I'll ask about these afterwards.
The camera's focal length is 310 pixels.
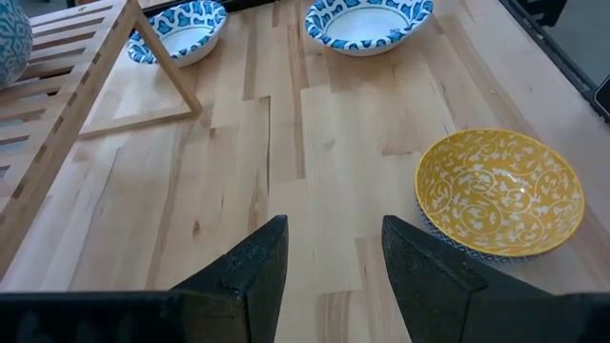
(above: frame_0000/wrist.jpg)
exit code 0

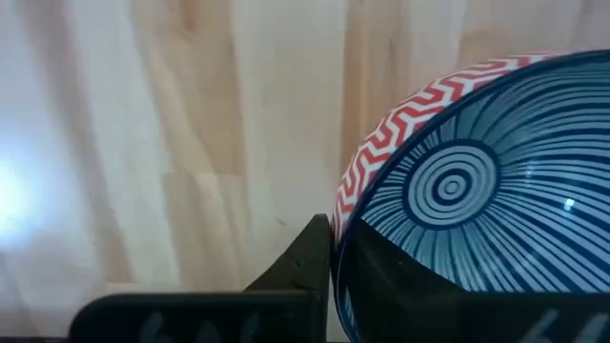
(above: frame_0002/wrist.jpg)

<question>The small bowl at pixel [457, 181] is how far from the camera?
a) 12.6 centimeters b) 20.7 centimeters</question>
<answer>a</answer>
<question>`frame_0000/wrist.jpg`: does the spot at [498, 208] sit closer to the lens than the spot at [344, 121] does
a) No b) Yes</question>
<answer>b</answer>
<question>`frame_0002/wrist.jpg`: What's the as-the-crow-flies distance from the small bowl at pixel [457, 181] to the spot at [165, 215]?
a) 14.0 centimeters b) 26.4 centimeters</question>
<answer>a</answer>
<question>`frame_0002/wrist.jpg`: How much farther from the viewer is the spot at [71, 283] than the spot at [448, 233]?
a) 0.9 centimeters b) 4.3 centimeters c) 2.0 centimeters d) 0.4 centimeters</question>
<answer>b</answer>
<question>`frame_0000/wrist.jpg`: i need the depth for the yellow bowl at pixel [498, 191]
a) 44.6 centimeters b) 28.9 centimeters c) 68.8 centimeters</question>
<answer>b</answer>
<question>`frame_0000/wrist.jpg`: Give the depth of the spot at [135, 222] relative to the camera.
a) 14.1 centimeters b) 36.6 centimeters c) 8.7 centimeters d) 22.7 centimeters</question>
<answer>b</answer>
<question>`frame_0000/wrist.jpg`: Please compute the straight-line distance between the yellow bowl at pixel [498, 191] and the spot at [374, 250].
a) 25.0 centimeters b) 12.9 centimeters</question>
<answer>b</answer>
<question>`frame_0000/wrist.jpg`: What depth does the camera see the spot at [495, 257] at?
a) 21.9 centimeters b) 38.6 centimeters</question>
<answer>a</answer>
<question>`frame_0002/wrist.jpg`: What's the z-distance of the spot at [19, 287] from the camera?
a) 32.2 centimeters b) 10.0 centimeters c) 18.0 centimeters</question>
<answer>c</answer>
